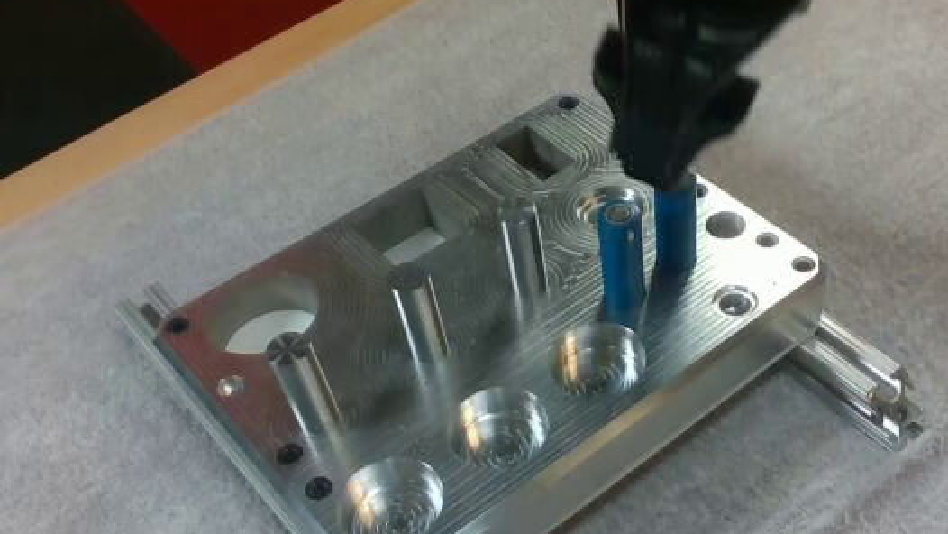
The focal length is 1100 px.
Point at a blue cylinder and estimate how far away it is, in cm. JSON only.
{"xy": [619, 220], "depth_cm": 44.0}
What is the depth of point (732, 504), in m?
0.475
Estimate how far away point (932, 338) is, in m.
0.525
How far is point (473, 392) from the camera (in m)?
0.450
